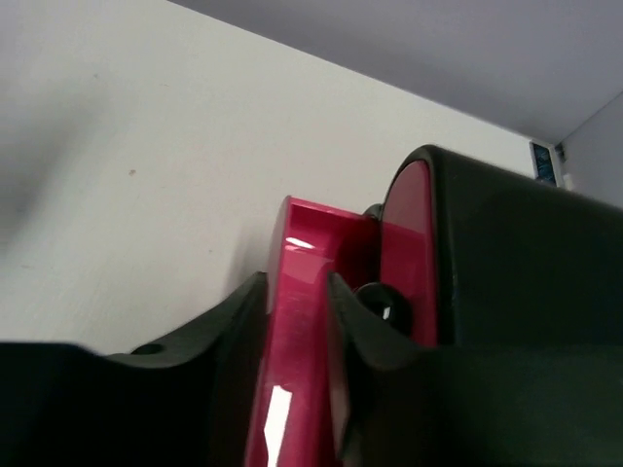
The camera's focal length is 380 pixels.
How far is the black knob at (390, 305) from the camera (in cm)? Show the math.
Physical span ≈ 2.7 cm
Edge pixels: (364, 285), (412, 322)
Span in the image = √((412 - 364)² + (322 - 285)²) = 61 px
Distance = focal length × physical span / span in the image = 380 × 2.7 / 61 = 16.8 cm
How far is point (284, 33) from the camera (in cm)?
52.2
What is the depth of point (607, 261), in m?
0.18
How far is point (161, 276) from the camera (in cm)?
30.1
